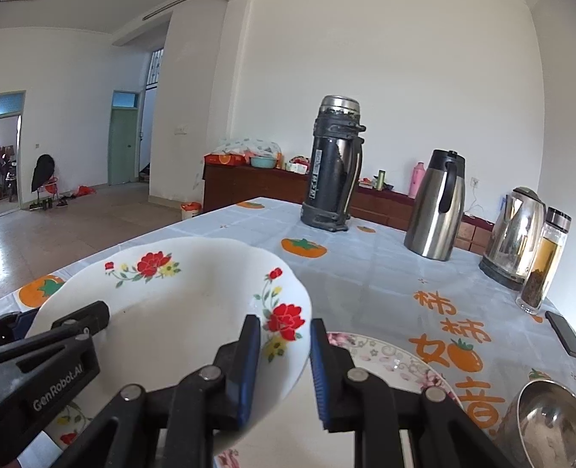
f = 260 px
<question>What's the depth to the pink-patterned plate at (391, 363)?</question>
<answer>roughly 0.184 metres</answer>
<question>Looking at this photo, is the black thermos at (334, 167) or the spot at (227, 429) farther from where the picture was taken?</question>
<answer>the black thermos at (334, 167)</answer>
<question>What's the z-distance of the steel carafe at (436, 205) from the camera?</question>
<answer>roughly 0.517 metres</answer>
<question>does the spot at (280, 462) sit further than 0.07 metres away from the lens
(Y/N)</question>
<answer>Y</answer>
<question>Judge whether the spot at (316, 337) lies more than 0.06 metres away from the camera. (Y/N)</question>
<answer>Y</answer>
